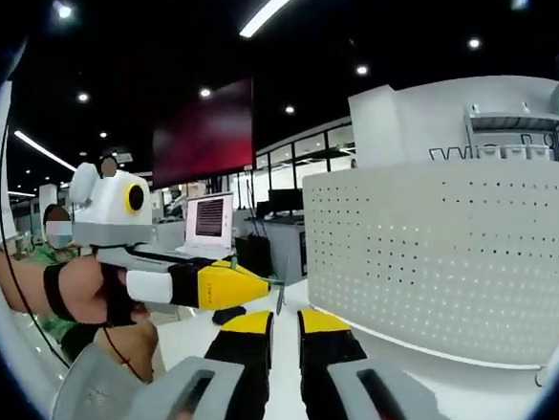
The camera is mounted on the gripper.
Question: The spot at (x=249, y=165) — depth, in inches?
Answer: 25.1 inches

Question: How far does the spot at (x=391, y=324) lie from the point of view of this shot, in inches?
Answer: 13.0 inches

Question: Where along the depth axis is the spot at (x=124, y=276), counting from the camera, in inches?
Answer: 4.0 inches

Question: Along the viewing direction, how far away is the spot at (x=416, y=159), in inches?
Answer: 85.9 inches

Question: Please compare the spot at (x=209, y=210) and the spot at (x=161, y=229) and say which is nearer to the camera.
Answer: the spot at (x=209, y=210)

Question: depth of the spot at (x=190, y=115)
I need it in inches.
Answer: 28.8 inches

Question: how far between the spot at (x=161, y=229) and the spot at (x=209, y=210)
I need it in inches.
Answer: 133.8 inches

